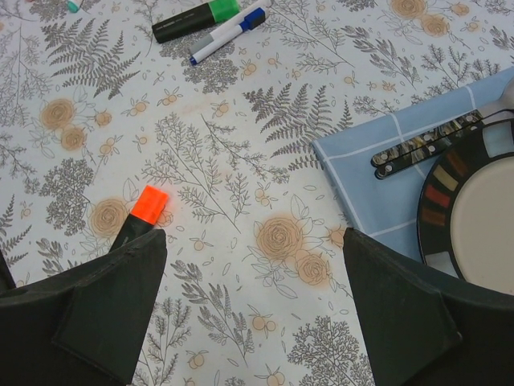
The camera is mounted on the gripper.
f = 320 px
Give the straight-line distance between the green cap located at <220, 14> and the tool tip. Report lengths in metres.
approximately 0.321 m
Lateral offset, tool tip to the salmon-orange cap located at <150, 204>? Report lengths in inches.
left: 4.0 in
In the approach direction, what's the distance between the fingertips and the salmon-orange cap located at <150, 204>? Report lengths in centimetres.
approximately 10.6 cm
